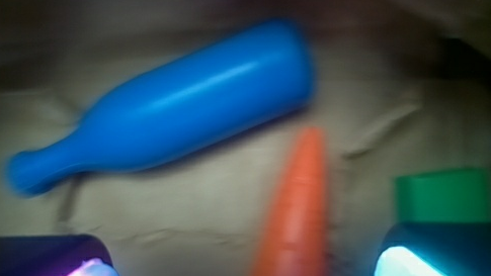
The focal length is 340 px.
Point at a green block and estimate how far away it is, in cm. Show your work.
Pixel: (443, 194)
Endpoints: (395, 195), (489, 195)
Span in pixels = 489 - 395 = 94 px
Physical span ≈ 3.3 cm
Depth = focal length × physical span / span in pixels = 340 × 3.3 / 94 = 11.9 cm
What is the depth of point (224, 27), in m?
0.130
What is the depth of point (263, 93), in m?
0.110
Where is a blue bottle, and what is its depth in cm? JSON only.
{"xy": [177, 110], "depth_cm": 10.8}
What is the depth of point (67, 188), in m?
0.131
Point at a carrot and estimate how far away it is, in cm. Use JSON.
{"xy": [289, 267], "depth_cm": 10.6}
